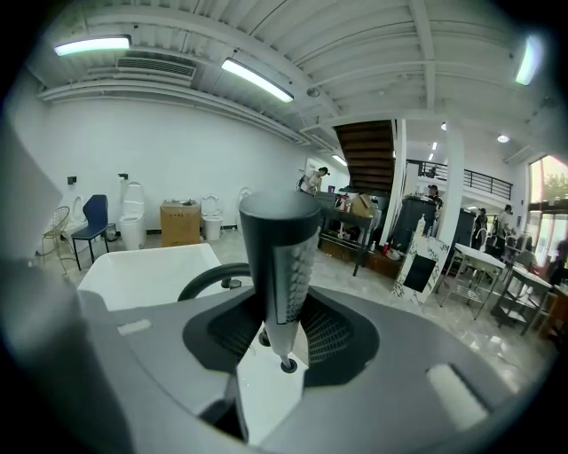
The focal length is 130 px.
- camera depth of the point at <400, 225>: 1.82 m
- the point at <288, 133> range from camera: 3.04 m
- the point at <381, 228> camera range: 2.51 m
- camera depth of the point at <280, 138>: 3.40 m
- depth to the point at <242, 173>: 2.99 m
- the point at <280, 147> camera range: 3.47 m
